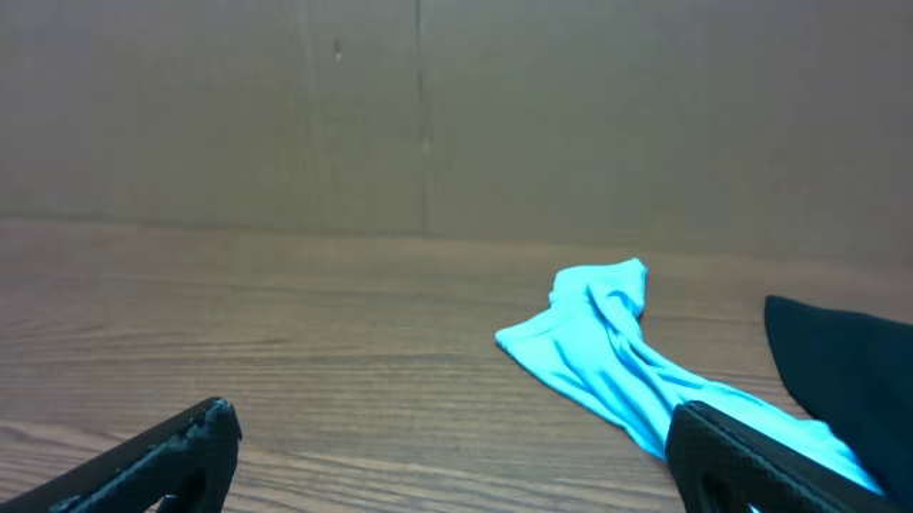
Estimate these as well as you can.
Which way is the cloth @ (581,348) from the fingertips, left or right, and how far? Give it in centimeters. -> The sideways correction needed to align the end effector with the cloth @ (581,348) is 10.5 cm right.
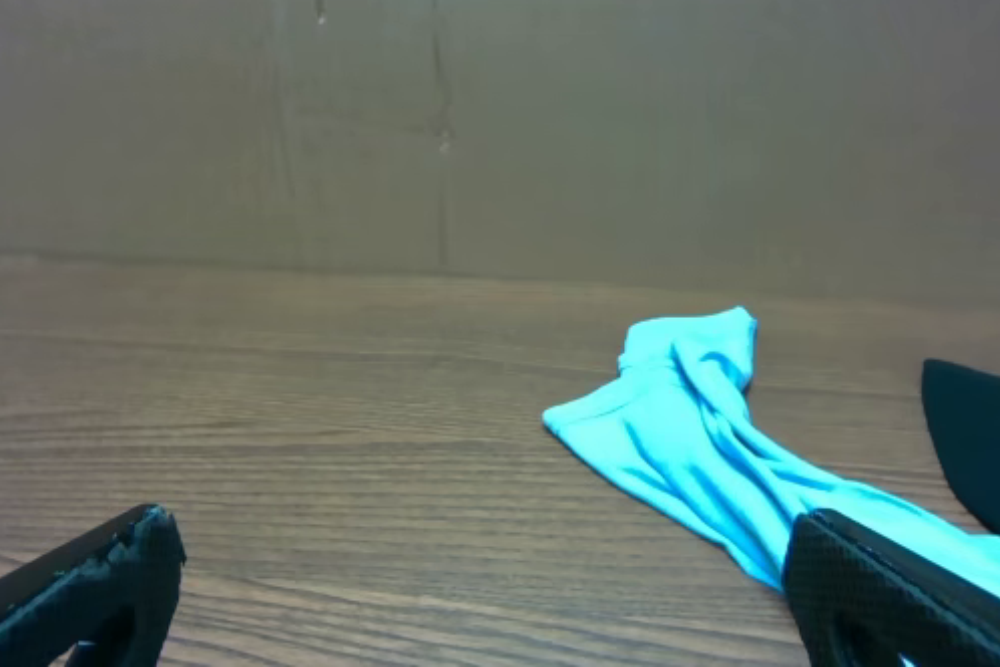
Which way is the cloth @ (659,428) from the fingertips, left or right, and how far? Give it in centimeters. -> The sideways correction needed to align the end effector with the cloth @ (659,428) is 10.4 cm right.
